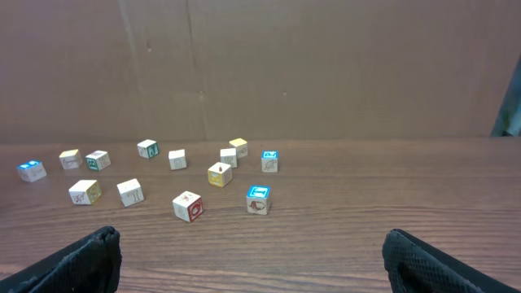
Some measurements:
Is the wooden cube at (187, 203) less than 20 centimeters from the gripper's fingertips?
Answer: no
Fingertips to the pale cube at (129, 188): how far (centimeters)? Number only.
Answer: 39.0
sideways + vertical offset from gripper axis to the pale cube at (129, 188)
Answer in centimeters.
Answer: 21.0 left, then 16.7 down
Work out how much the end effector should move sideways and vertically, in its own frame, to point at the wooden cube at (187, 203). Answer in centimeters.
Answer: 10.2 left, then 16.1 down
